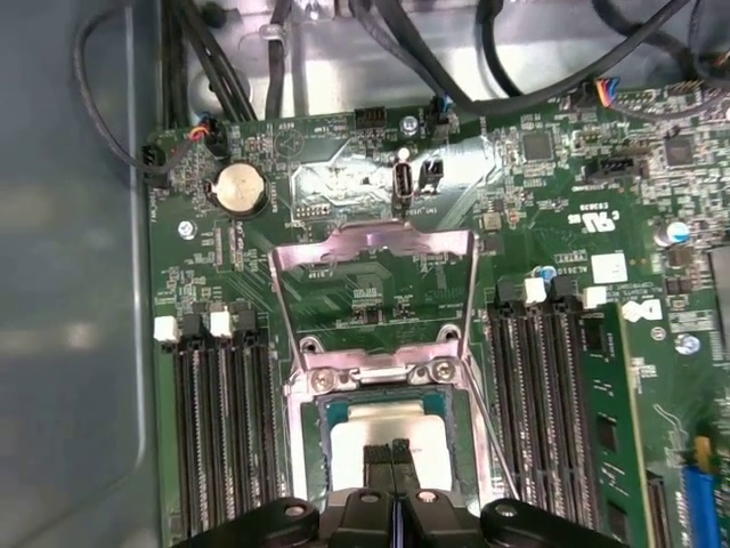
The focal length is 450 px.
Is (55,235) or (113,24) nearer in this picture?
(55,235)

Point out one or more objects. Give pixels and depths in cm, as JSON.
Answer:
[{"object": "cpu cover", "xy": [376, 236], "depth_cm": 18.3}]

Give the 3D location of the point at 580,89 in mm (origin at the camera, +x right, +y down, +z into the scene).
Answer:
(90, -78, 185)

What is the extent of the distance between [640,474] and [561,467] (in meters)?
0.03

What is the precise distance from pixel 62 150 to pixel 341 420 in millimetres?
130

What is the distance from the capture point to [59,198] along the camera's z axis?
0.447 ft

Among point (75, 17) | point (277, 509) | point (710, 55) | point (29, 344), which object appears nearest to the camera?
point (277, 509)

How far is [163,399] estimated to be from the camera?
0.18m

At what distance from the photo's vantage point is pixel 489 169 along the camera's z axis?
18.6 centimetres

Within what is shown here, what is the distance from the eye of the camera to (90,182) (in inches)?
6.03

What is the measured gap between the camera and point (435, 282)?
0.18m

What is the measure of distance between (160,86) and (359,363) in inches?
6.12

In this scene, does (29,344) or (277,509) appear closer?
(277,509)

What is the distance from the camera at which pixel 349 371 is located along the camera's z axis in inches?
6.80

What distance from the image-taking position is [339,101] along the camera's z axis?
20.5 centimetres

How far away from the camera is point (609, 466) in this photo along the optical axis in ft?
0.52

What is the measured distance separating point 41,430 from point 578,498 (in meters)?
0.18

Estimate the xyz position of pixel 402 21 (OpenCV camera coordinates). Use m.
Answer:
(0.012, -0.078, 0.135)
